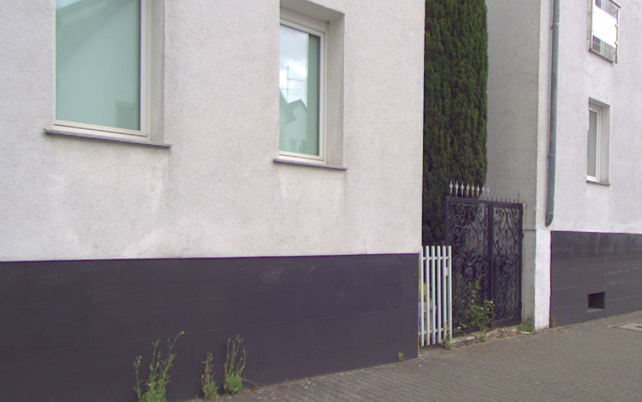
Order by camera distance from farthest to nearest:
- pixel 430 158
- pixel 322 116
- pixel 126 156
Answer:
pixel 430 158, pixel 322 116, pixel 126 156

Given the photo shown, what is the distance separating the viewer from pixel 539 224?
797 cm

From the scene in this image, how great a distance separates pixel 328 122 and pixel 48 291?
3035mm

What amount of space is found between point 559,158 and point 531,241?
139 centimetres

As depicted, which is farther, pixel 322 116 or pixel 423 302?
pixel 423 302

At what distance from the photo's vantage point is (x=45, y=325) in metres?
3.70

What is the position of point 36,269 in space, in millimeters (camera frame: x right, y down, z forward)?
(-1885, 441, 3702)

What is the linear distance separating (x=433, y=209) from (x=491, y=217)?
4.64 feet

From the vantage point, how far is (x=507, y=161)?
842 centimetres

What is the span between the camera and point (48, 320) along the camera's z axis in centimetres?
372

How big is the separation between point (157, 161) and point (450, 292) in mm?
4001

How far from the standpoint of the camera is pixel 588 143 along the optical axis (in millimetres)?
8975

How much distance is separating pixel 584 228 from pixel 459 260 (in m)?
2.75

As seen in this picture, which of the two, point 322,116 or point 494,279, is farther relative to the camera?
point 494,279

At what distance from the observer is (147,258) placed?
4.18 metres

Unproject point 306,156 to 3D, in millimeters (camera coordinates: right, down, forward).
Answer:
(-133, -428, 5489)

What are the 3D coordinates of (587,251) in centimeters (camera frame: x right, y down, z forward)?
(449, 81, 887)

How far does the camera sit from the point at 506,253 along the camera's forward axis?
308 inches

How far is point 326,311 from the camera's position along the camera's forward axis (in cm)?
525

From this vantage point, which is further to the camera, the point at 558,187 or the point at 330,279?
the point at 558,187

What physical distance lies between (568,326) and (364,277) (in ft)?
14.3

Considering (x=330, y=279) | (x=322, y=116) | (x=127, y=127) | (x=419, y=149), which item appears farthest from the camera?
(x=419, y=149)

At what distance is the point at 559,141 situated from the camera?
27.5 feet
